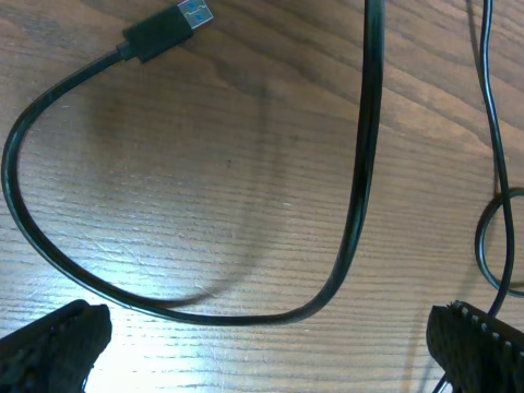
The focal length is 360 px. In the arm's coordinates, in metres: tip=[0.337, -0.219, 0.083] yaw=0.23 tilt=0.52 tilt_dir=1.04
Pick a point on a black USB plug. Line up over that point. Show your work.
Black USB plug: pixel (167, 27)
Where the gripper would land: (202, 247)
Offset right in the image ≈ -0.017 m
Offset up in the image ≈ 0.104 m
Image right, in the arm's axes = (cos(yaw), sin(yaw)) = (cos(0.23), sin(0.23)) = (0.974, 0.228)
Image up, in the arm's axes = (-sin(yaw), cos(yaw)) = (-0.228, 0.974)
Move = offset right × image right + offset up × image up = -0.017 × (0.974, 0.228) + 0.104 × (-0.228, 0.974) = (-0.040, 0.097) m
Goal = tip + move = (0.337, -0.219) + (-0.040, 0.097) = (0.297, -0.122) m
Length of the move = √((-0.040)² + 0.097²) = 0.105 m
Lined up before moving (within 0.02 m)? 0.105 ≥ 0.02, so no
